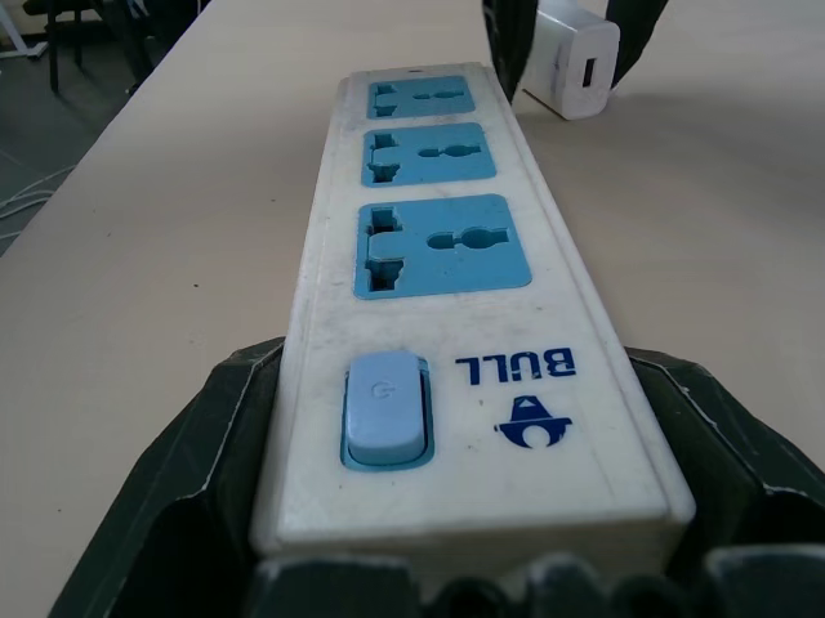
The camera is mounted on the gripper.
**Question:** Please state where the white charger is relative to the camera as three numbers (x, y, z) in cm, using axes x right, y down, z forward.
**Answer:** (6.7, -9.9, 20.4)

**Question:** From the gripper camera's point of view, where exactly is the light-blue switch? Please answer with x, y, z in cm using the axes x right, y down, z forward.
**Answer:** (-0.3, 1.5, 6.6)

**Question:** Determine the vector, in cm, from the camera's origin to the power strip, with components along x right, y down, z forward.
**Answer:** (0.8, 1.6, 6.8)

